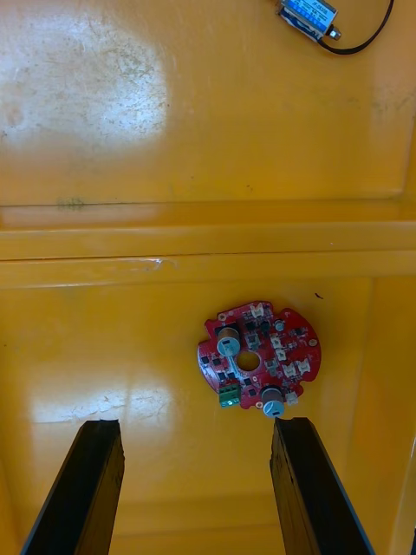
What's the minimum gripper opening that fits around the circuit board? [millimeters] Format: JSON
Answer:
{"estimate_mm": 92}
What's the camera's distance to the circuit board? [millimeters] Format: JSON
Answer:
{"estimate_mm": 260}
